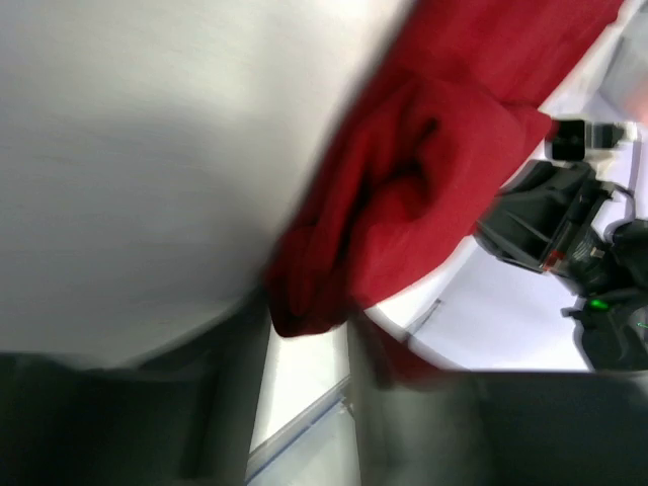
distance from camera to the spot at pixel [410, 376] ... 6.9 cm
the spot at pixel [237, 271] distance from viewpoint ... 12.8 cm
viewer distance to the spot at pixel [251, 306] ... 11.9 cm
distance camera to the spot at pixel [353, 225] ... 13.1 cm
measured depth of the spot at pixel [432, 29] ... 11.4 cm
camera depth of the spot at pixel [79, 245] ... 7.6 cm
